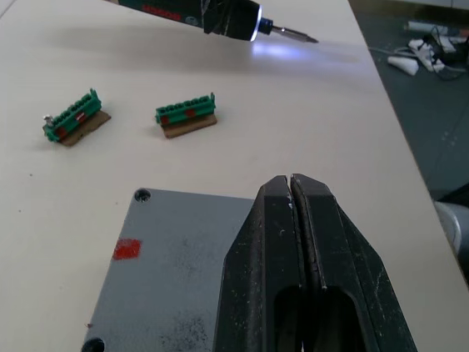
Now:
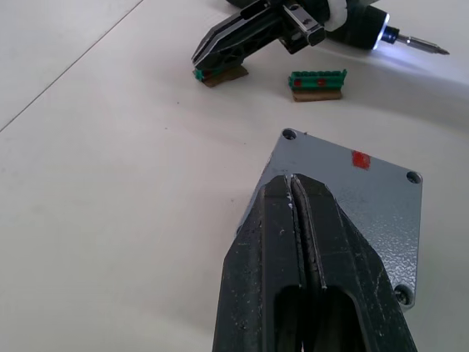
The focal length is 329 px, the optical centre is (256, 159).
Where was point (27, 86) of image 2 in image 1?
out of view
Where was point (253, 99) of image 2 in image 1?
[120, 148]
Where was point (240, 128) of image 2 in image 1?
[109, 187]
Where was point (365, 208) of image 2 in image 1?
hidden
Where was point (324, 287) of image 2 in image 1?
on the gripper
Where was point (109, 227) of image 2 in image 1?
out of view
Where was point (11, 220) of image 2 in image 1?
out of view
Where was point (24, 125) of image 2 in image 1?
out of view
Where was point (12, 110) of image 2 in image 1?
out of view
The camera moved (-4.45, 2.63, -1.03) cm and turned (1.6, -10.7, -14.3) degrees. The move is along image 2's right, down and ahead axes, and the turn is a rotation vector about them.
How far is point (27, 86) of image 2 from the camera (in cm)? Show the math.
In image 1: out of view, so can't triangulate
Estimated depth ≈ 23.6 cm
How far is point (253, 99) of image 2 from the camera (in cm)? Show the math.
In image 1: (120, 148)
Lens distortion: small
Without the rotation = (120, 148) rotated by (-1.6, 10.7, 14.3) degrees = (192, 133)
Shift in x = 192 − 253 = -61 px
Pixels from centre = 192 − 256 = -64 px
Depth = (focal length × move right − pixels from centre × move ahead) ÷ shift = (329 × (-4.45) − (-64) × (-1.03)) ÷ (-61) = (-1464.05 − 65.92) ÷ (-61) = -1529.97 ÷ (-61) = 25.1 cm
